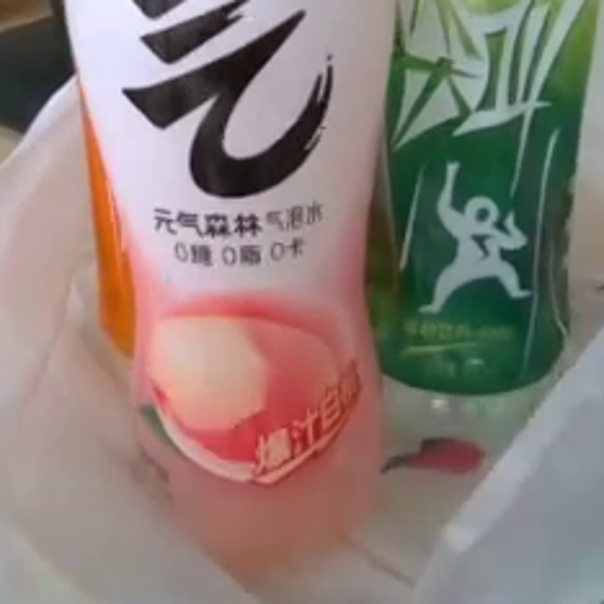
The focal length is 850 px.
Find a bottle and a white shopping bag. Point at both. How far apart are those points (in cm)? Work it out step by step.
Bottle: at (231, 16), depth ≈ 14.1 cm
White shopping bag: at (563, 594), depth ≈ 17.7 cm
Gap across the image ≈ 13.0 cm
Depth gap = 17.7 − 14.1 = 3.6 cm
Total distance = √(gap across the image² + depth gap²) = √(13.0² + 3.6²) = 13.5 cm
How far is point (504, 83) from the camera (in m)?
0.21
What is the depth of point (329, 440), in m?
0.20
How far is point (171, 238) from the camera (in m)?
0.17
